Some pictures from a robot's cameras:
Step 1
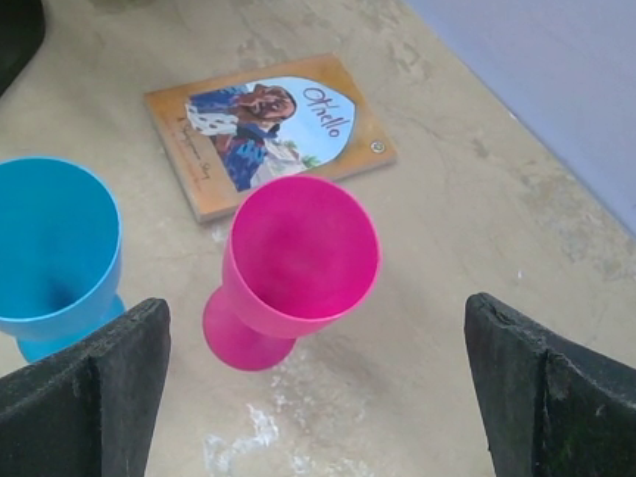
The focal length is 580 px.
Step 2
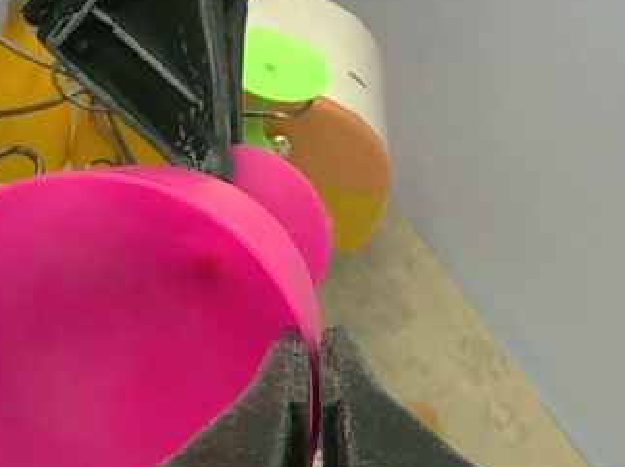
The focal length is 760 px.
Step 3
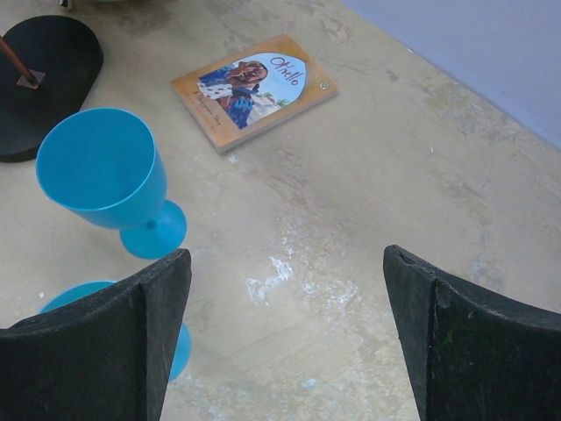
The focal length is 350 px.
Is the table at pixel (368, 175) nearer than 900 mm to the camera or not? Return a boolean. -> True
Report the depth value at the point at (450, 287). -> ~93 mm
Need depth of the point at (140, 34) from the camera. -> ~495 mm
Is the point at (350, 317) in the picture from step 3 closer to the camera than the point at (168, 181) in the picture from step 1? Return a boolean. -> True
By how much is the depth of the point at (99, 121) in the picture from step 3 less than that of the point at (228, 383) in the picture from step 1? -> 163 mm
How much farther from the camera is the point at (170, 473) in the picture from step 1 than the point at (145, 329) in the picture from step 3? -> 293 mm
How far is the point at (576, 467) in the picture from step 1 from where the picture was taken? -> ~84 mm
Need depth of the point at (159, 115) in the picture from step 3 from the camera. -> ~452 mm
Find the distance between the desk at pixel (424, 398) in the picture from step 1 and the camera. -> ~469 mm
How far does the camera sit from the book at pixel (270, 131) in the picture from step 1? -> ~518 mm
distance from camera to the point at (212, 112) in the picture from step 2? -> ~280 mm
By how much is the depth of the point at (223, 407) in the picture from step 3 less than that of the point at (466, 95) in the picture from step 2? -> 487 mm
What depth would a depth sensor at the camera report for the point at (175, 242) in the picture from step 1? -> ~461 mm
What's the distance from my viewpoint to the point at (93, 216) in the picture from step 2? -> ~137 mm
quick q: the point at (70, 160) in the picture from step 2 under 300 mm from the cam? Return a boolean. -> False
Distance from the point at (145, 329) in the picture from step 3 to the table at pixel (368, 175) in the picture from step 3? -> ~401 mm
